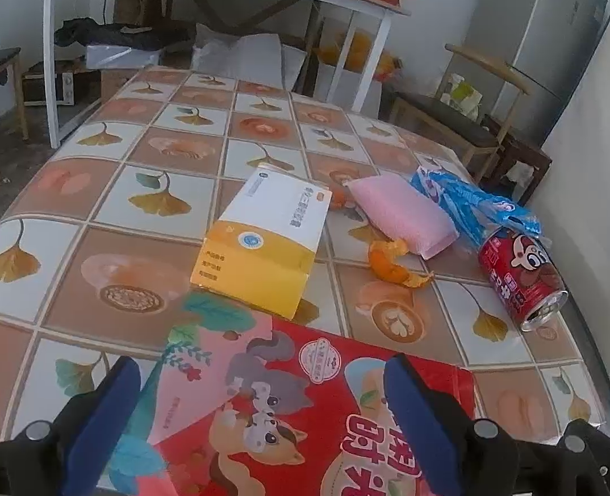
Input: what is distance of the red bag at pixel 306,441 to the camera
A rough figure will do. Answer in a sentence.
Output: The depth is 16 cm.
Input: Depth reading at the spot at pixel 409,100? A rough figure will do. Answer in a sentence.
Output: Its depth is about 125 cm.
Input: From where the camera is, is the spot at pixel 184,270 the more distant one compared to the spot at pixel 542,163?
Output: no
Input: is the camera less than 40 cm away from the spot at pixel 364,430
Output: yes
